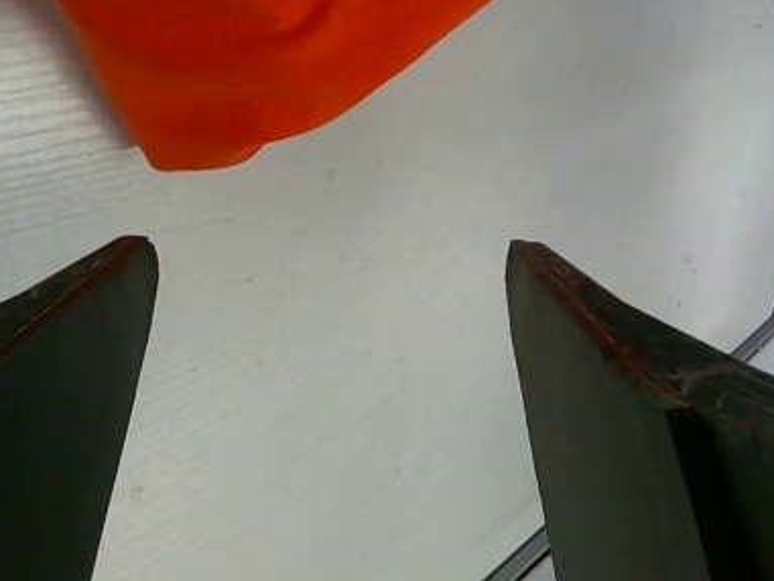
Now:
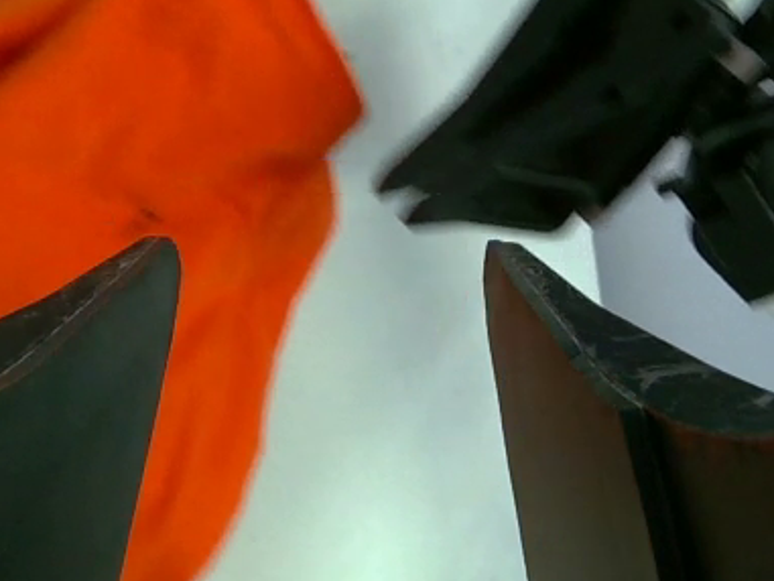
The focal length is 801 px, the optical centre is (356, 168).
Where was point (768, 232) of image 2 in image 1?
out of view
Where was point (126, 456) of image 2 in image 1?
on the gripper
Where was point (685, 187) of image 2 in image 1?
out of view
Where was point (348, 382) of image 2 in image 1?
[529, 55]
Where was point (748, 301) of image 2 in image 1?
out of view
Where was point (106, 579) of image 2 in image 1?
on the gripper
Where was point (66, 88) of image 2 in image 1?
out of view
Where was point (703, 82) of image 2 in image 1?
out of view
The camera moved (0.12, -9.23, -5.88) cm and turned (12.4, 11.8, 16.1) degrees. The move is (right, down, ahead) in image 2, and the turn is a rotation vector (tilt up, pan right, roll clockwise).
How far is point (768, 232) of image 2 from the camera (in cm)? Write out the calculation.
Match in image 1: out of view, so can't triangulate
Depth by eye ≈ 35.0 cm
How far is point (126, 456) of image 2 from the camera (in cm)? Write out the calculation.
Match in image 1: it moves with the camera, so can't triangulate
Depth by eye ≈ 11.8 cm
